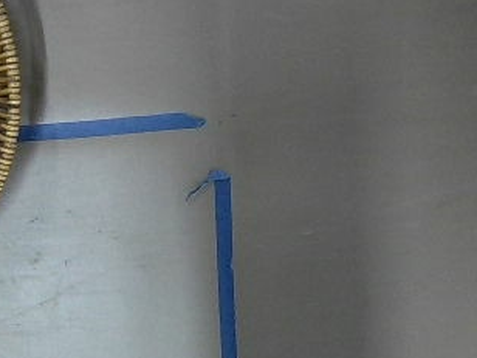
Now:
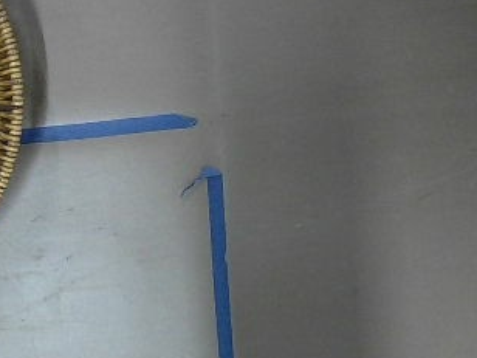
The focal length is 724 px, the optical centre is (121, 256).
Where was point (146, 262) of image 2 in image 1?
[148, 268]
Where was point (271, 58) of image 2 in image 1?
[285, 55]
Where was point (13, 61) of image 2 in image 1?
[10, 56]
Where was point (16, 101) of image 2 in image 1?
[13, 100]
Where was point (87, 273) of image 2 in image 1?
[86, 278]
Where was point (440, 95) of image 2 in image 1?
[463, 98]
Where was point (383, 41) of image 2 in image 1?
[405, 39]
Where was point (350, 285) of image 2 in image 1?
[361, 295]
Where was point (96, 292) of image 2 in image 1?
[96, 297]
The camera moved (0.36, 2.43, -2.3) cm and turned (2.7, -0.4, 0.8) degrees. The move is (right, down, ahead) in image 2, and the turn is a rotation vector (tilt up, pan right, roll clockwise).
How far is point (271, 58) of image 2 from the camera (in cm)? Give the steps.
Match in image 1: (285, 55)
Lens distortion: small
Without the rotation = (285, 55) rotated by (-2.7, 0.4, -0.8) degrees = (286, 89)
Shift in y = 89 - 58 = 31 px
Pixels from centre = 89 - 256 = -167 px
Depth = (focal length × move down - pixels from centre × move ahead) / shift = (724 × 2.43 - (-167) × (-2.3)) / 31 = (1759.32 - 384.1) / 31 = 1375.22 / 31 = 44.4 cm
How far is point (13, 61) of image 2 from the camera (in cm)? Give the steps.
Match in image 1: (10, 56)
Lens distortion: small
Without the rotation = (10, 56) rotated by (-2.7, 0.4, -0.8) degrees = (14, 94)
Shift in y = 94 - 61 = 33 px
Pixels from centre = 94 - 256 = -162 px
Depth = (focal length × move down - pixels from centre × move ahead) / shift = (724 × 2.43 - (-162) × (-2.3)) / 33 = (1759.32 - 372.6) / 33 = 1386.72 / 33 = 42.0 cm
